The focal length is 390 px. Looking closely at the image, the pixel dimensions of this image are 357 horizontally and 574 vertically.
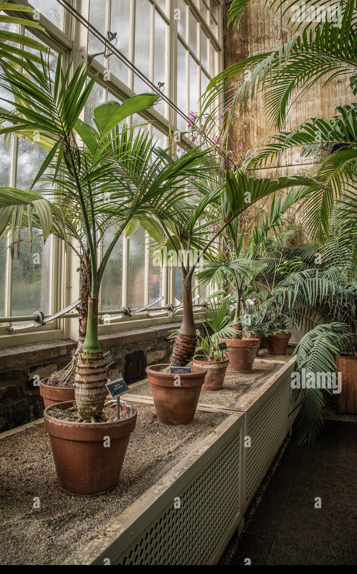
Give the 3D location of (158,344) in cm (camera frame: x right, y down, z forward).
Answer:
(-16, 46, 316)

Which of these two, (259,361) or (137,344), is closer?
(137,344)

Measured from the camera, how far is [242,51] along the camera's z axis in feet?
18.0

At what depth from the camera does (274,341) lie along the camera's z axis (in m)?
3.89

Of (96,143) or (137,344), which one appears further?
(137,344)

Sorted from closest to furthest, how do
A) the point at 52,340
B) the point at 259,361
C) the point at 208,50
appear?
the point at 52,340, the point at 259,361, the point at 208,50

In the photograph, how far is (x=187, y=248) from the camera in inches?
74.4

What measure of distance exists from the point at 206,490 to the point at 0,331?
3.88 feet

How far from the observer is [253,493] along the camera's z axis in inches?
82.3

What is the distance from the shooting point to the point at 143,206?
1.43m

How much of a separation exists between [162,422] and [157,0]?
12.5 ft

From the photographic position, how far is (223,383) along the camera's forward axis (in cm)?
252

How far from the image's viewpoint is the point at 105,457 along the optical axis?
3.77 ft

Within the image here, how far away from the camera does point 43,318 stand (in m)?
2.09

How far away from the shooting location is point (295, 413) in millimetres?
3347

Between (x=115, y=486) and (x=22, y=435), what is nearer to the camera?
(x=115, y=486)

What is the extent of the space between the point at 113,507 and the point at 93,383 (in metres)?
0.34

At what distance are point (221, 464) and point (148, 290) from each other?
1888mm

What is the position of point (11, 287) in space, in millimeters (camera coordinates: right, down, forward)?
(-835, 3, 1978)

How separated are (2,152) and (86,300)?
957 mm

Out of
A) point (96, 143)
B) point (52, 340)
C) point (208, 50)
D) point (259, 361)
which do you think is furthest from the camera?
point (208, 50)

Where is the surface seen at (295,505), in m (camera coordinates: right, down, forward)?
(0.63, 1.18, 2.15)

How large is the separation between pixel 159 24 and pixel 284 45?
2406mm
